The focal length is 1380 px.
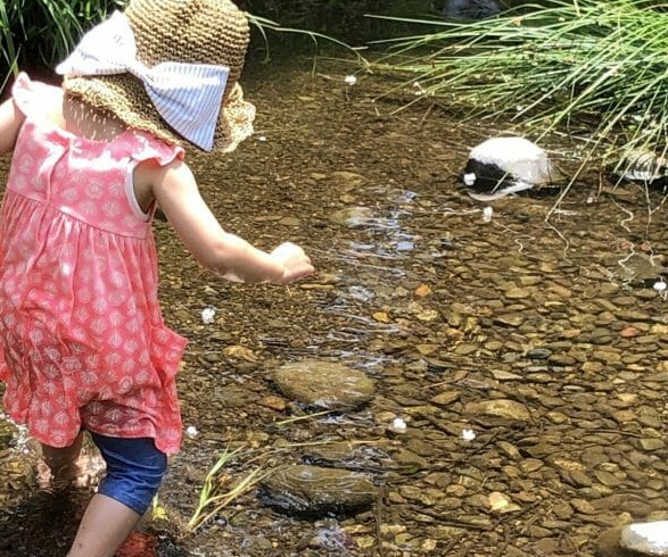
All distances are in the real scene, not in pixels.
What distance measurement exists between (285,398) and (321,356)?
0.23 m

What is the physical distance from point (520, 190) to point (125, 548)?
2.20 m

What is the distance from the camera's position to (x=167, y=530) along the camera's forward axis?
2901 mm

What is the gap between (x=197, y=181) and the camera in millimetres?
4620

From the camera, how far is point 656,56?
4851mm

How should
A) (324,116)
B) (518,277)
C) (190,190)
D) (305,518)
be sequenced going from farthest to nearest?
(324,116) → (518,277) → (305,518) → (190,190)

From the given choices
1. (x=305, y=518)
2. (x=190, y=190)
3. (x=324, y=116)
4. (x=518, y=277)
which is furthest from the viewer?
(x=324, y=116)

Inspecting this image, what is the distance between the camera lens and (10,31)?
190 inches

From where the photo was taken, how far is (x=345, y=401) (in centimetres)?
341

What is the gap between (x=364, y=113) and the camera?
5.20m

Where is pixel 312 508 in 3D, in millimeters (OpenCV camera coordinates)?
(-47, 502, 3008)

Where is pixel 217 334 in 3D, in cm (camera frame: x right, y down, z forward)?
(-31, 15, 369)

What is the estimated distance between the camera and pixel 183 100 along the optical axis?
2495mm

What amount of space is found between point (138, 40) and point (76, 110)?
0.18 meters

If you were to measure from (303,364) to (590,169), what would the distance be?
1659mm

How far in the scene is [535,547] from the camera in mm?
2956

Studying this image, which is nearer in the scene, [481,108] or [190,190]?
[190,190]

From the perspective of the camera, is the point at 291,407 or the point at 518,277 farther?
the point at 518,277

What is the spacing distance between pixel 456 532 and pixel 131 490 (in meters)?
0.75

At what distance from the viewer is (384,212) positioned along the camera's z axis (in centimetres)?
445

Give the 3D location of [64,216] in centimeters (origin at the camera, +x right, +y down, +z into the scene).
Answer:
(-50, -11, 252)

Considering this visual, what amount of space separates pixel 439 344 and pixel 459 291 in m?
0.32

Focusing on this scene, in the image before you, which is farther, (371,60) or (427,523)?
(371,60)
